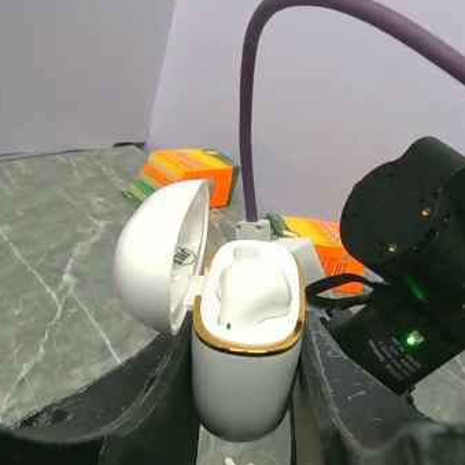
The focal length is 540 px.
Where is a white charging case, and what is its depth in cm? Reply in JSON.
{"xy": [243, 366], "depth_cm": 10.4}
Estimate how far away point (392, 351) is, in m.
0.309
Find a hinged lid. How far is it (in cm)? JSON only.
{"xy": [161, 243], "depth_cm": 10.9}
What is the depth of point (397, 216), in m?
0.250
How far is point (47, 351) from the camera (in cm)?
46.9
